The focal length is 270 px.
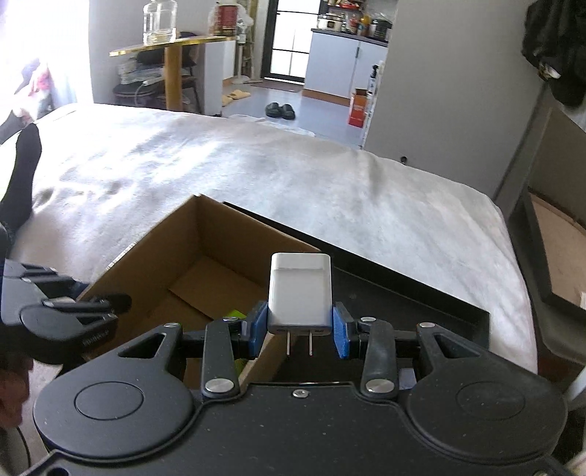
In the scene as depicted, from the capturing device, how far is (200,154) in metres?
0.565

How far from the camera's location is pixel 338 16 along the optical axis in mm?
2018

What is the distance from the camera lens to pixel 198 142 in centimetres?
61.2

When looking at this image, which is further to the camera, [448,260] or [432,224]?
[432,224]

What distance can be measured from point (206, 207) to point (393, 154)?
1.491 metres

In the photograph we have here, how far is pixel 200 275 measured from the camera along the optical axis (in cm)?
31.0

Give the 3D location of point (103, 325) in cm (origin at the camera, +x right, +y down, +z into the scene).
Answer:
(-13.8, 6.0, 14.8)

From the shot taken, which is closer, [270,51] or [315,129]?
[315,129]

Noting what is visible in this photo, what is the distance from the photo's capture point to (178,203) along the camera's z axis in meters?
0.425

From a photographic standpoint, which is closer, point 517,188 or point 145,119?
point 145,119

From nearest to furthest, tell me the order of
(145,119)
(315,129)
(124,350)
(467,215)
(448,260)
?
(124,350) < (448,260) < (467,215) < (145,119) < (315,129)

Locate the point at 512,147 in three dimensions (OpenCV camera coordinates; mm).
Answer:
(1254, -547, 1183)

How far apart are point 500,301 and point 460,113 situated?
130.1cm

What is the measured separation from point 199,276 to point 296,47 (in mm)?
3274

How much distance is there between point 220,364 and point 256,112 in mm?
2307

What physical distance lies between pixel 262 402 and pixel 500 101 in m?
1.692

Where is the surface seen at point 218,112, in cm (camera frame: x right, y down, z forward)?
(-63.0, -97.1, 185.8)

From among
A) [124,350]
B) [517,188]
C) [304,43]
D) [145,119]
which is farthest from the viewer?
[304,43]

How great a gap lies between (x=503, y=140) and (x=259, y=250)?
1630 millimetres

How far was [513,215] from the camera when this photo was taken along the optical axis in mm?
590

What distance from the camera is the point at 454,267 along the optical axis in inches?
15.72

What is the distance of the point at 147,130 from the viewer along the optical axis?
644 millimetres

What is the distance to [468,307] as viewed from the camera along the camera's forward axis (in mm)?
304
